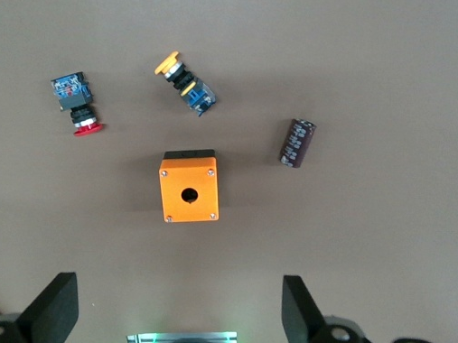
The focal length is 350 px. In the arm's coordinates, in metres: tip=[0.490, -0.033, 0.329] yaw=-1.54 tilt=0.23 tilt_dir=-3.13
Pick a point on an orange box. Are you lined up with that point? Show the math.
Orange box: at (189, 175)
Going straight down, the gripper lands at: (196, 117)
Error right in the picture ≈ -0.009 m
Error up in the picture ≈ -0.060 m
Picture right, in the arm's axes = (cos(yaw), sin(yaw)) = (cos(-1.54), sin(-1.54)) = (0.031, -1.000)
Picture up, in the arm's axes = (-sin(yaw), cos(yaw)) = (1.000, 0.031)
Move = error right × picture right + error up × picture up = -0.009 × (0.031, -1.000) + (-0.060) × (1.000, 0.031) = (-0.060, 0.007) m
Goal = tip + move = (0.490, -0.033) + (-0.060, 0.007) = (0.430, -0.026) m
Length of the move = √((-0.060)² + 0.007²) = 0.060 m
Lined up (within 0.02 m)? 0.060 ≥ 0.02, so no
